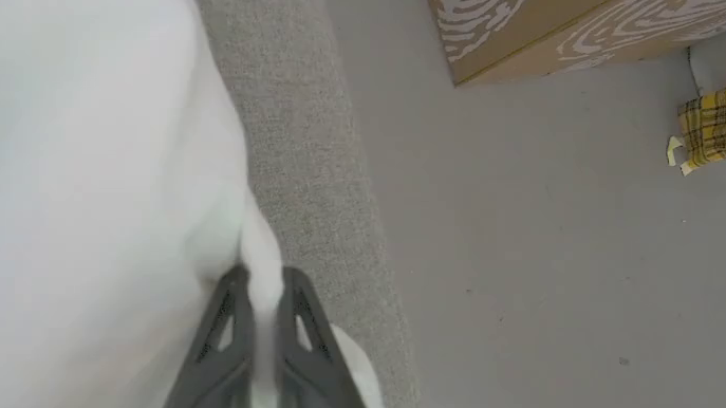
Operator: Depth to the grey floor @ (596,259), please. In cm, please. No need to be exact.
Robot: ~77 centimetres.
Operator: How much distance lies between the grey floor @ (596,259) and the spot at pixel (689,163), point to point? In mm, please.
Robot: ~270 millimetres.
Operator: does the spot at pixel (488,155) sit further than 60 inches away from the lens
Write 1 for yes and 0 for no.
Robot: 0
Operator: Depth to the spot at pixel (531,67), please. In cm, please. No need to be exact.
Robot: ~71 centimetres.
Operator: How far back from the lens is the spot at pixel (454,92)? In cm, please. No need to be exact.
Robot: ~70 centimetres.
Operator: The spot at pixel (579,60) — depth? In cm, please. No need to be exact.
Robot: ~76 centimetres.
